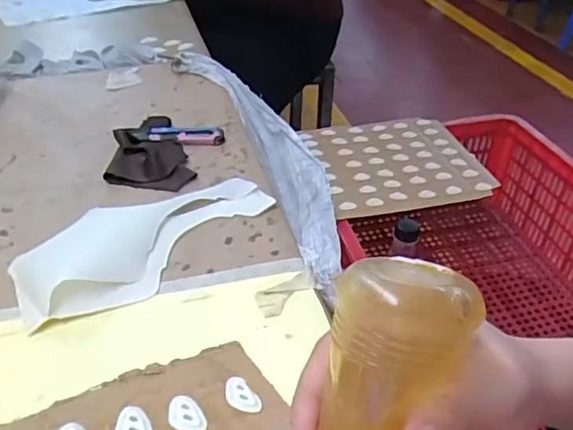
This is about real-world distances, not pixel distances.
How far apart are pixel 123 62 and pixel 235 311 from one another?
42.6 cm

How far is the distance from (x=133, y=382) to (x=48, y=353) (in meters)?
0.072

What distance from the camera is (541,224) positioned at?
0.997m

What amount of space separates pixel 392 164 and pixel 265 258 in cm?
52.8

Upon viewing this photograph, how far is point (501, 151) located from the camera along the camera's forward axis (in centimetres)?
104.7

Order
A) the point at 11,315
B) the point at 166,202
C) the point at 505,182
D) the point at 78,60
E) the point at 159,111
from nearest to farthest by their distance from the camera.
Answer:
the point at 11,315 < the point at 166,202 < the point at 159,111 < the point at 78,60 < the point at 505,182

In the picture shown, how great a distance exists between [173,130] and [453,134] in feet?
2.011

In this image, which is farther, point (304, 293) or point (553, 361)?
point (304, 293)

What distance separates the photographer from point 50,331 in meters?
0.358

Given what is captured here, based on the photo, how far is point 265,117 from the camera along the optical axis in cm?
71.1

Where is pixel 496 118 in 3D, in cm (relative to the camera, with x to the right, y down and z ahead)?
(36.8, -17.0, 102.9)

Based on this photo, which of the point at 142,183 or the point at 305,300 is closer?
the point at 305,300

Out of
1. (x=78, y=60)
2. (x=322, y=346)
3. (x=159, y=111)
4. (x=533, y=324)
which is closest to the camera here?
(x=322, y=346)

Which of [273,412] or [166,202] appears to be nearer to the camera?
[273,412]

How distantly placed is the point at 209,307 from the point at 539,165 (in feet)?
2.550

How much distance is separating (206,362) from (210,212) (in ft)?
0.485

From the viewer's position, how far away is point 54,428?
28.3 cm

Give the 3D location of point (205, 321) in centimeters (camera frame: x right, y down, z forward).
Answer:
(-5.2, 6.8, 37.6)

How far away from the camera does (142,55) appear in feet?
2.318

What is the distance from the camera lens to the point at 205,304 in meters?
0.384

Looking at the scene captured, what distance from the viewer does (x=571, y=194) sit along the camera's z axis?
3.000 ft

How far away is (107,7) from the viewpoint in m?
0.959

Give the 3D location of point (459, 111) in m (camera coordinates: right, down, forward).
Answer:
(0.746, -0.445, 2.529)
